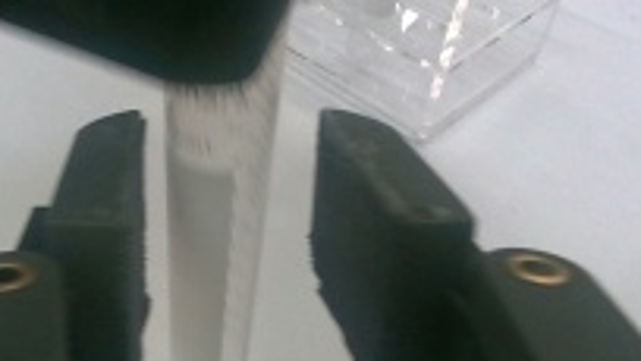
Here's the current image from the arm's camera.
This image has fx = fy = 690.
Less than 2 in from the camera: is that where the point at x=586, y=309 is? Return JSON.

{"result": false}

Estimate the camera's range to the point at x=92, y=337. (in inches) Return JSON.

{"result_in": 2.9}

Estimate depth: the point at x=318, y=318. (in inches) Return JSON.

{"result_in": 7.9}

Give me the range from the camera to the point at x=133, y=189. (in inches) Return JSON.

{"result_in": 3.5}

